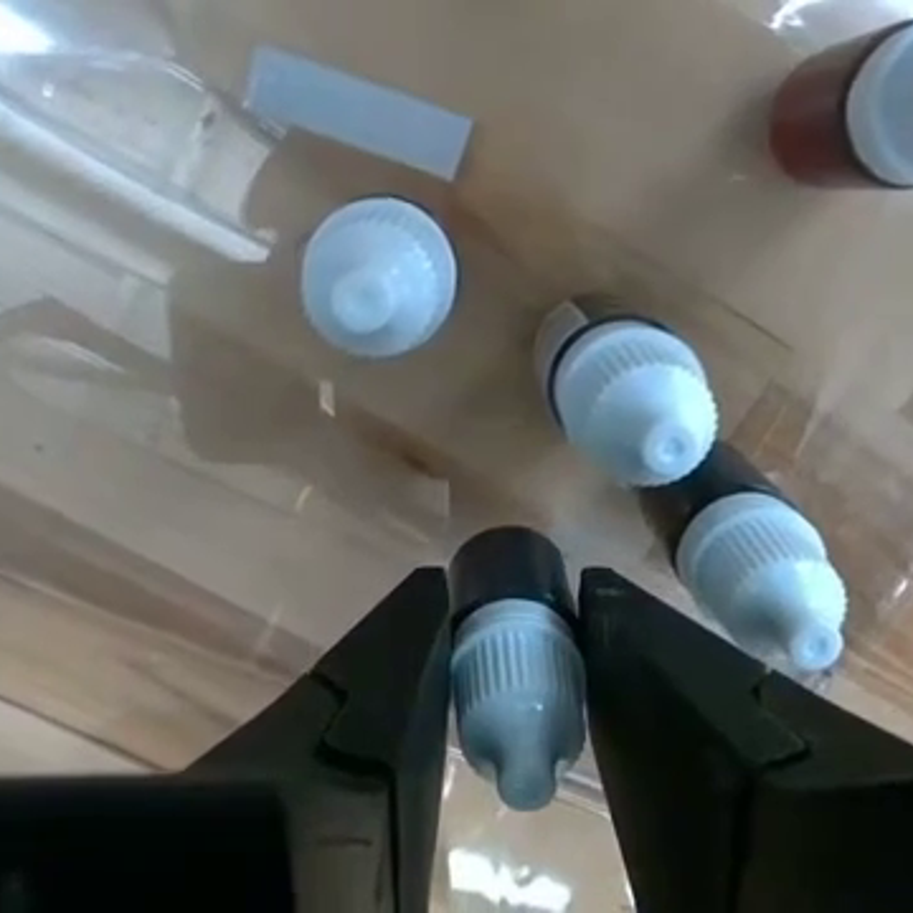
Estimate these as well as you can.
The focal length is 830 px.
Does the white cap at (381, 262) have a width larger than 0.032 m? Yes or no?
no
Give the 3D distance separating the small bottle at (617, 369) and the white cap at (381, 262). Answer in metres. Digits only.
0.028
